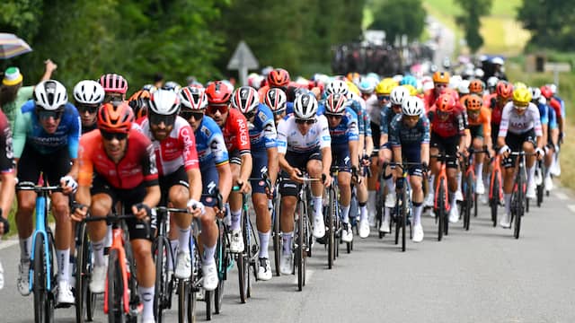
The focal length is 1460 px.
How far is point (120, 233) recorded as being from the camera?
9.35m

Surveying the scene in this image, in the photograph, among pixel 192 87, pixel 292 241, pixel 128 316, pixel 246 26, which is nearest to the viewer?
pixel 128 316

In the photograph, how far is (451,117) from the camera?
60.4 feet

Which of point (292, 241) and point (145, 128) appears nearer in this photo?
point (145, 128)

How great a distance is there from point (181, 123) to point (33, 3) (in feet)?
63.2

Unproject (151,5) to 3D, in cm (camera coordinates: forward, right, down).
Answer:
(4859, -453, -519)

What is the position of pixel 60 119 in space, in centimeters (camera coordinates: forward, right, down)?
(1095, -170, -31)

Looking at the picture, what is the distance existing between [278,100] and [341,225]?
5.74 feet

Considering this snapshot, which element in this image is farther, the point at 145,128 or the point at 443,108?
the point at 443,108

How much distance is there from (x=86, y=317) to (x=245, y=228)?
2.06 m

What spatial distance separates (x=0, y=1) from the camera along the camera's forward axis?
89.7 feet

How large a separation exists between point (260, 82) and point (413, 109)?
24.5 feet

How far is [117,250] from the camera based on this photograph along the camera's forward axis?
921 cm

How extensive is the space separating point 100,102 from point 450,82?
12989 mm

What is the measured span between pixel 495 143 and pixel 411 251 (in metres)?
5.18

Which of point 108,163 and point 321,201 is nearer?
point 108,163

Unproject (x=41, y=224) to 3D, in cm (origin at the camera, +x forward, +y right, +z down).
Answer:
(1053, -177, 46)

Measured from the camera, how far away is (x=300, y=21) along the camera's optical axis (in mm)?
74625

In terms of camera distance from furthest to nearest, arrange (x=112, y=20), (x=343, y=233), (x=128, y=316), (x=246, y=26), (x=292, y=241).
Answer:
(x=246, y=26) → (x=112, y=20) → (x=343, y=233) → (x=292, y=241) → (x=128, y=316)

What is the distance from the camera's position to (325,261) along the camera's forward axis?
15508 millimetres

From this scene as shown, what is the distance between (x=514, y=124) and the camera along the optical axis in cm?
1891

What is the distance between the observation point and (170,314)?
11.7 m

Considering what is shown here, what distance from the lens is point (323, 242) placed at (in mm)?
15930
